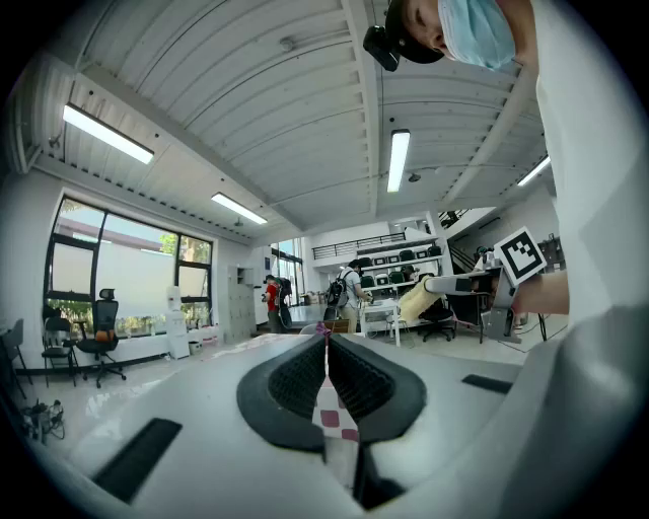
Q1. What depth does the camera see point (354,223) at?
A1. 384 centimeters.

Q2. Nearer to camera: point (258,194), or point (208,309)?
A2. Point (258,194).

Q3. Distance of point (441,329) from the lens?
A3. 220 centimeters.

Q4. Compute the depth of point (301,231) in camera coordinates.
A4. 412 centimeters.

